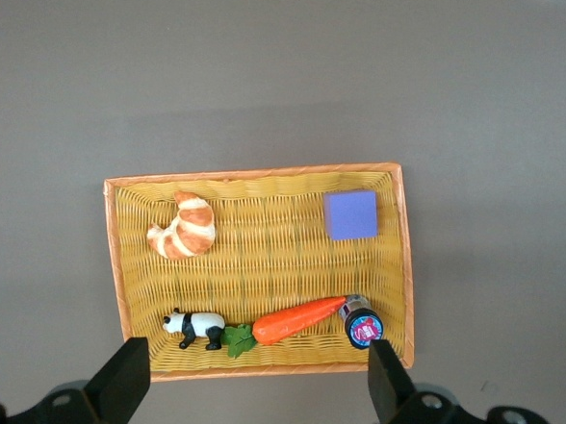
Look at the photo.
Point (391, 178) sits 49.7 centimeters from the camera.
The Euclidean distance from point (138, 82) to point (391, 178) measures 38.4 centimeters.
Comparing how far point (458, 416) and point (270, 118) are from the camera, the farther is point (270, 118).
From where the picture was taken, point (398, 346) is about 51.9 centimeters away.
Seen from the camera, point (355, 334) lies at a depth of 47.6 centimeters.
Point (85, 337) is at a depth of 56.6 centimeters.
